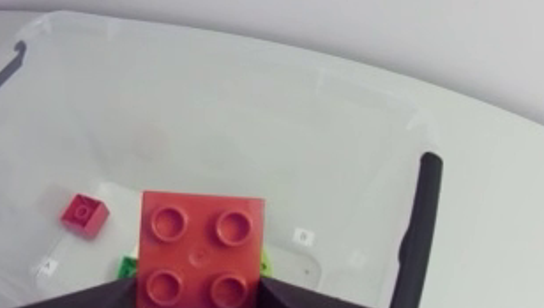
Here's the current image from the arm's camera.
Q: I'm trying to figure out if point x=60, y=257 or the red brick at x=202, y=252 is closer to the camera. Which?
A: The red brick at x=202, y=252.
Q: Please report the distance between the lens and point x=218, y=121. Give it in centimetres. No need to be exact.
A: 27 centimeters.
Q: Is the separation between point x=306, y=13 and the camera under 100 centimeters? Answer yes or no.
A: Yes.
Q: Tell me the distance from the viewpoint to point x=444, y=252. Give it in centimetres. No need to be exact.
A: 35 centimeters.
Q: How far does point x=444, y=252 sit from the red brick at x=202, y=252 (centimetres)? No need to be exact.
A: 32 centimeters.
